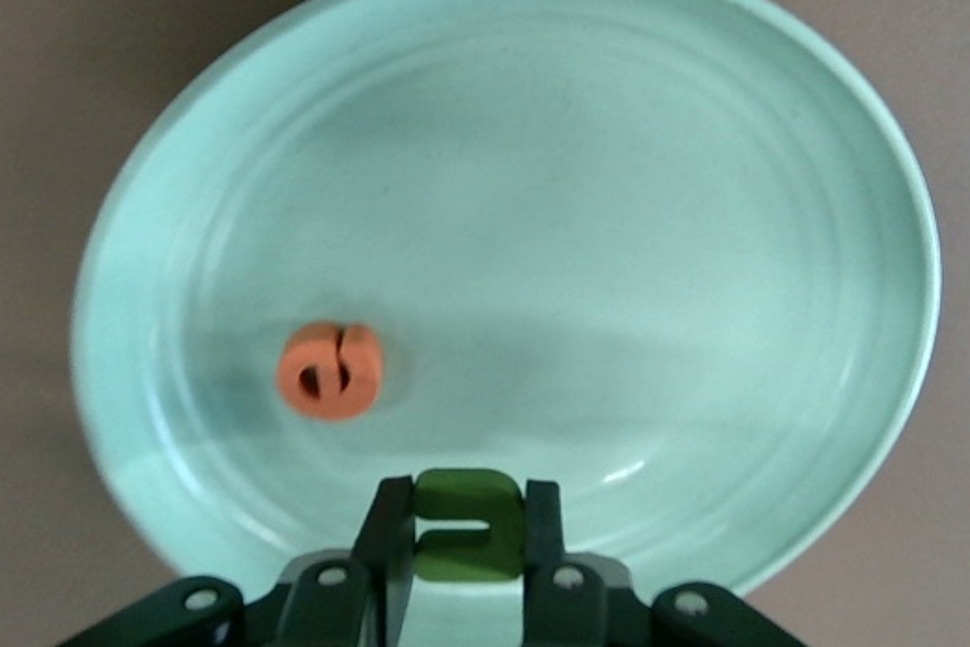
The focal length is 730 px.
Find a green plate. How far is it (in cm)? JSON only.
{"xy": [621, 215], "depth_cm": 17.6}
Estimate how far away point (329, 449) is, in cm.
19.6
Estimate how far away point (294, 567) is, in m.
0.129
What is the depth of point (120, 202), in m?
0.136
